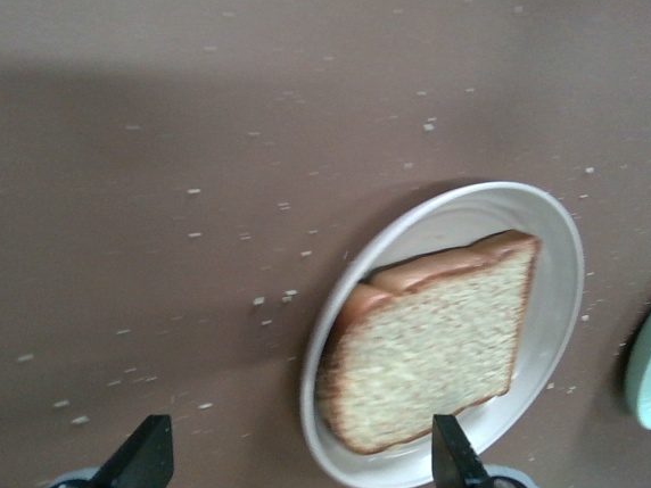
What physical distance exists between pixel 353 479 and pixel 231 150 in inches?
7.89

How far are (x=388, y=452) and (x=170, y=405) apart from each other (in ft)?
0.480

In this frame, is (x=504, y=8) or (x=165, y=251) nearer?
(x=165, y=251)

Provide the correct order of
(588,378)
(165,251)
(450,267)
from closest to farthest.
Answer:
(165,251), (450,267), (588,378)

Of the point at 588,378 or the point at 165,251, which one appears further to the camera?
the point at 588,378

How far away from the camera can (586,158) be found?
28.8cm

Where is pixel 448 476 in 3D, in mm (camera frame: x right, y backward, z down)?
(35, -122, 66)

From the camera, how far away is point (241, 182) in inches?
7.49

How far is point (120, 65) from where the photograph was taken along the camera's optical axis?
0.156 meters

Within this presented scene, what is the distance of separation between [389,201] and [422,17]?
3.40 inches

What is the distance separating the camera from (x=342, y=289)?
208 mm

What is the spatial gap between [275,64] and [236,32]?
1.9 centimetres

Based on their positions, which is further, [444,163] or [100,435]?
[444,163]

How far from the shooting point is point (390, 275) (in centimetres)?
22.4

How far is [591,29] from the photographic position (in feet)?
0.825

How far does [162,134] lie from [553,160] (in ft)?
0.757

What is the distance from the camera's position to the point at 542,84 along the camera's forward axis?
0.249 metres

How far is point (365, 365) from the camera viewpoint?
8.79 inches

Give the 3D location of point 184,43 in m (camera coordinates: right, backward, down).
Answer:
(-0.051, -0.163, -0.073)

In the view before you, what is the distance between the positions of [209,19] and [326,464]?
8.67 inches

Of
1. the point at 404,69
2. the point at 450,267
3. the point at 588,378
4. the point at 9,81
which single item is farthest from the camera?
the point at 588,378

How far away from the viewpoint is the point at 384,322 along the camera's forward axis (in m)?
0.218

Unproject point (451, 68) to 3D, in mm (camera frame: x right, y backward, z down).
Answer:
(62, -218, -86)
